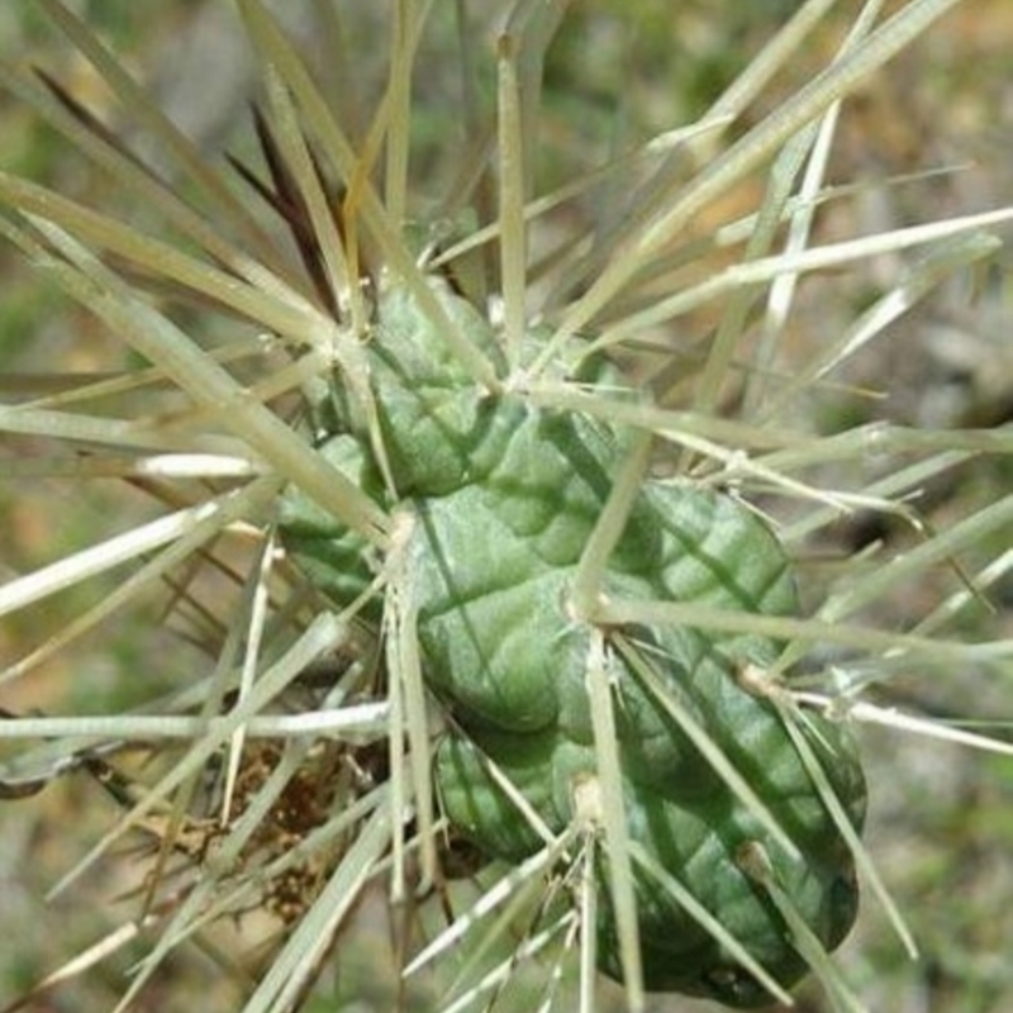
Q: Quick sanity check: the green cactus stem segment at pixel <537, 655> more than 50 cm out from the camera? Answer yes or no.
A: no
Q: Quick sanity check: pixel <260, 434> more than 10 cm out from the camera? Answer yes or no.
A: yes
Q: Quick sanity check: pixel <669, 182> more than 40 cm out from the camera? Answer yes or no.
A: no
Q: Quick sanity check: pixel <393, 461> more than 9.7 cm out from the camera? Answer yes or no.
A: yes
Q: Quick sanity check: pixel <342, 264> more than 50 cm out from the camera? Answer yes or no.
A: no
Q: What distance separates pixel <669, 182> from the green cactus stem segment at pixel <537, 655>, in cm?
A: roughly 2.9 cm
